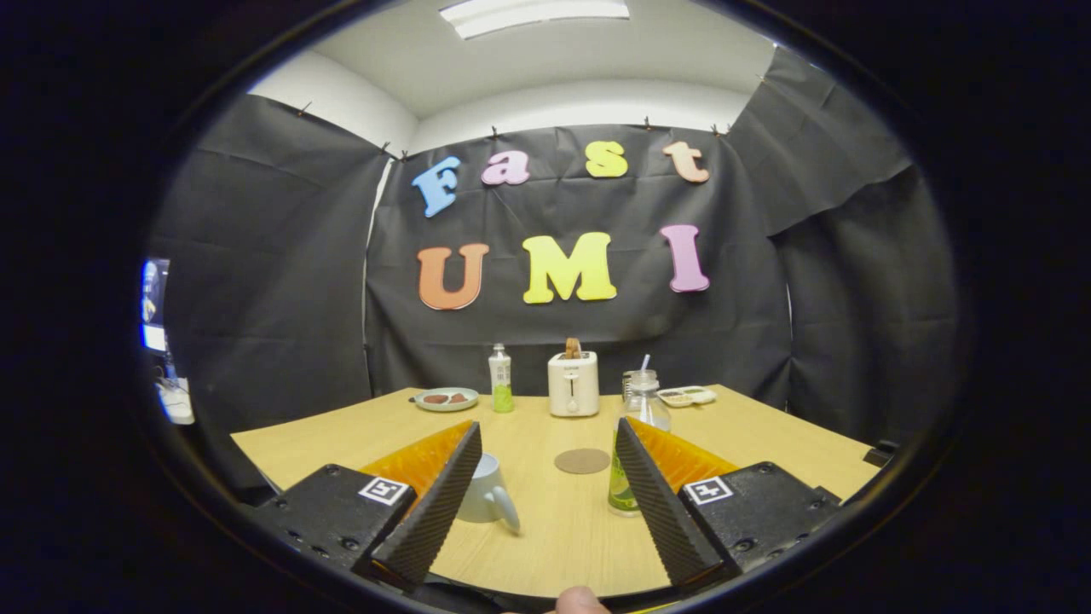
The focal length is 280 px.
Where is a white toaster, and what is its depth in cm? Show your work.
Location: (573, 384)
Edges: (548, 385), (597, 383)
Span in pixels = √((597 - 548)² + (385 - 383)²) = 49 px
True span ≈ 12.1 cm
Depth = focal length × true span / span in pixels = 280 × 12.1 / 49 = 69.1 cm
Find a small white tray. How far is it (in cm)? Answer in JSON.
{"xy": [687, 396], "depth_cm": 66.0}
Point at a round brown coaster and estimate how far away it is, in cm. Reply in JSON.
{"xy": [582, 461], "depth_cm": 39.8}
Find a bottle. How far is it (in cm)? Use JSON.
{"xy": [643, 402], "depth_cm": 24.3}
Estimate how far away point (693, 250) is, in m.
0.91
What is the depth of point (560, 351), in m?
0.94
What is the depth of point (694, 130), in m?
0.98
